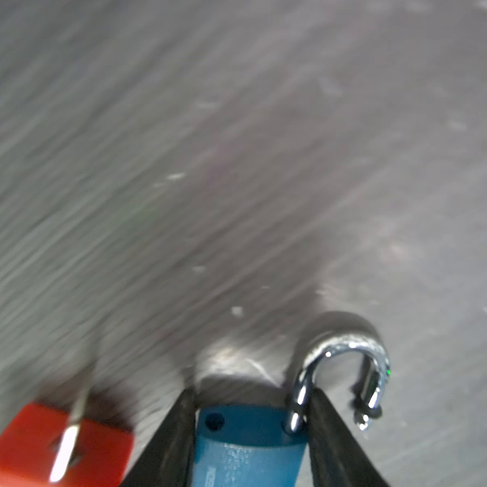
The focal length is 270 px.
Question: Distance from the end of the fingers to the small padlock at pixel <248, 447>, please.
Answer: Roughly 0.014 metres.

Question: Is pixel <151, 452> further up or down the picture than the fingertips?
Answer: Down.

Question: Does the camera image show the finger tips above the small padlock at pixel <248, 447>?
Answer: Yes.

